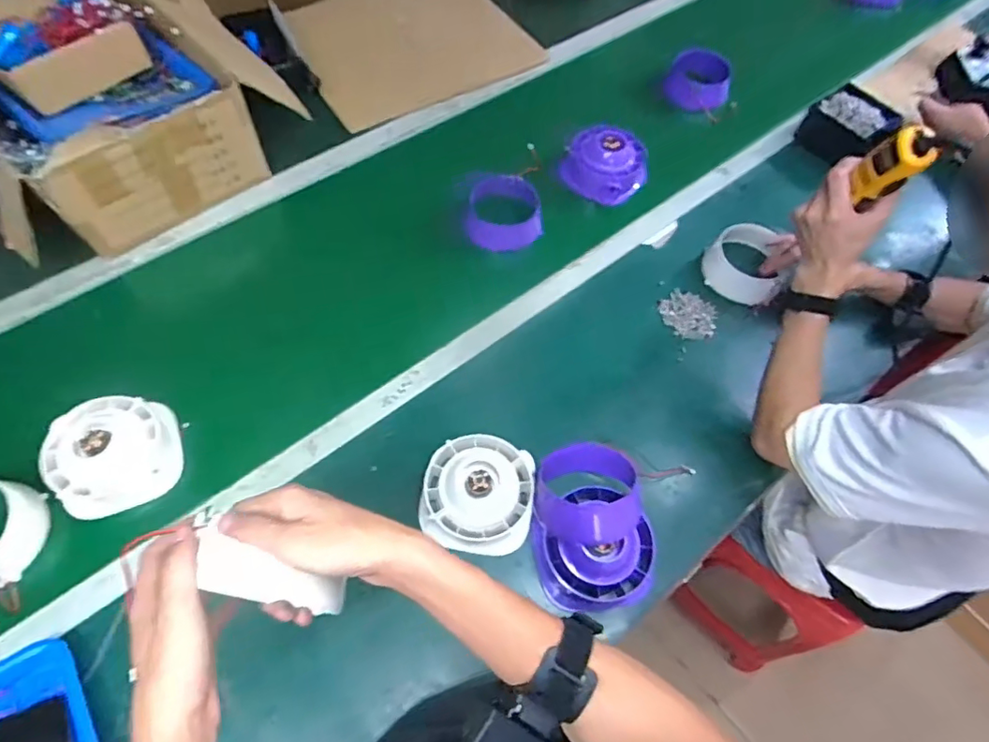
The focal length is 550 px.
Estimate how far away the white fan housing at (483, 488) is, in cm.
68.3
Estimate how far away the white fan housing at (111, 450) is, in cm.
67.7
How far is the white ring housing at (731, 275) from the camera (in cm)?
88.3
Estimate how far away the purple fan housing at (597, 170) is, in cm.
96.6
